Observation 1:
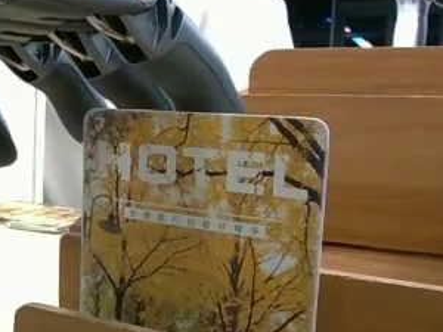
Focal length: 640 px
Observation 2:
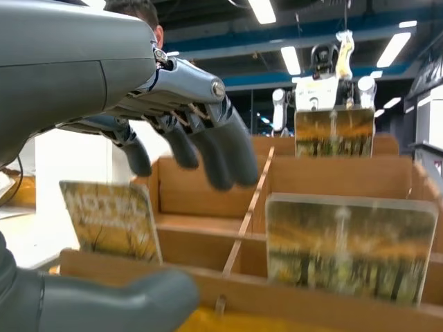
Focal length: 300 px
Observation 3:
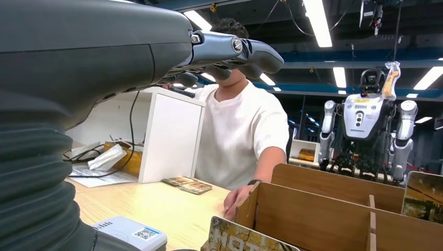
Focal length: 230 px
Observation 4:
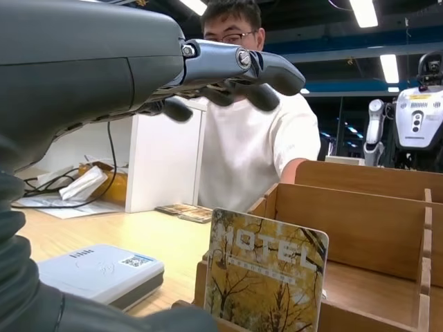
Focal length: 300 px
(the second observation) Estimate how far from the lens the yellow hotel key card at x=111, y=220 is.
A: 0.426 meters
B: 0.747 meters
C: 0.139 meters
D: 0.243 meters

C: 0.139 meters

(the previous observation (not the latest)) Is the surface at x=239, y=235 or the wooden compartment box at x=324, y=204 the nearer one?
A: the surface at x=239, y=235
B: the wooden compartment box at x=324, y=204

A: the surface at x=239, y=235

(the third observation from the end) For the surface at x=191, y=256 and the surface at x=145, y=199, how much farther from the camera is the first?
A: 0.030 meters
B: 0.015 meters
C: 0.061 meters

A: 0.030 meters

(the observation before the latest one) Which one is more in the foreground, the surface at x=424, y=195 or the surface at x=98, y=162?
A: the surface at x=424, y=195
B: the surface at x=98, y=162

A: the surface at x=424, y=195

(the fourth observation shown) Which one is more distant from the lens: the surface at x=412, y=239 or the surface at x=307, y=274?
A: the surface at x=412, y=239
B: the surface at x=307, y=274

A: the surface at x=412, y=239

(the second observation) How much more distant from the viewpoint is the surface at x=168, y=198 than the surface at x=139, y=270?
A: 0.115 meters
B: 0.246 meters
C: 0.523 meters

A: 0.115 meters

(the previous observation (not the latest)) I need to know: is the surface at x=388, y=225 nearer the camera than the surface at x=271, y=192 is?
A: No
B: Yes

B: Yes

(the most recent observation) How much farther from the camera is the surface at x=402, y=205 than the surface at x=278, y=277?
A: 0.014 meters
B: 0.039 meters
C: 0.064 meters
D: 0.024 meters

C: 0.064 meters

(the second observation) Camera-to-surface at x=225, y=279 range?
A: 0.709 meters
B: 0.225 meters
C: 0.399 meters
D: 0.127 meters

D: 0.127 meters

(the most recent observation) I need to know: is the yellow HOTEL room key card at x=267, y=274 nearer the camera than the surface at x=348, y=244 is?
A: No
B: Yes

B: Yes

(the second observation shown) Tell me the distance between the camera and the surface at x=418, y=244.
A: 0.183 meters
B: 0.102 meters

B: 0.102 meters

